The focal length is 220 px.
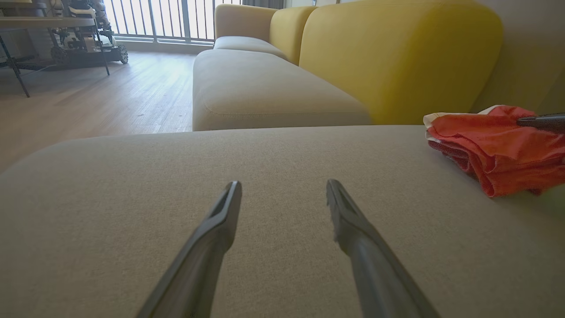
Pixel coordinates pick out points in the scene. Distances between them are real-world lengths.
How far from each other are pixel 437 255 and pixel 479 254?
0.050 metres

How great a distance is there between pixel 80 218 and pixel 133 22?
13.770 feet

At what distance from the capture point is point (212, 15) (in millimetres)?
3263

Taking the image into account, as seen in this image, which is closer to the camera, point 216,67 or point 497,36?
point 497,36

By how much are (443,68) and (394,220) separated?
63.1 centimetres

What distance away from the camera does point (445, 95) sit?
662mm

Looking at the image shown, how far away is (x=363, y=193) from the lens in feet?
0.849

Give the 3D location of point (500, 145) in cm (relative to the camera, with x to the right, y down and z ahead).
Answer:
(28.7, -3.0, 27.1)

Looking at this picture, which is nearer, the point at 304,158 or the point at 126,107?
the point at 304,158

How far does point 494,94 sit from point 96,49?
3.126 metres

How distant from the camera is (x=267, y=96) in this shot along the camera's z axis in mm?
643

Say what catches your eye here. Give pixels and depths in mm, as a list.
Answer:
- yellow backrest [397, 53]: 658 mm
- railing [187, 22]: 3252 mm
- beige sofa seat [265, 93]: 657 mm

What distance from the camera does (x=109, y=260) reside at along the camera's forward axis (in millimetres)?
167

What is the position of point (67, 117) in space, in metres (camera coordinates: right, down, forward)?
(-1.247, -0.295, 1.193)

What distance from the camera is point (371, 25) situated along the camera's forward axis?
0.779 m

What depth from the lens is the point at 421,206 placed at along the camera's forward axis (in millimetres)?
251

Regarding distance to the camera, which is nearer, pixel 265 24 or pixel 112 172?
pixel 112 172

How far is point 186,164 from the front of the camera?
28.4 cm
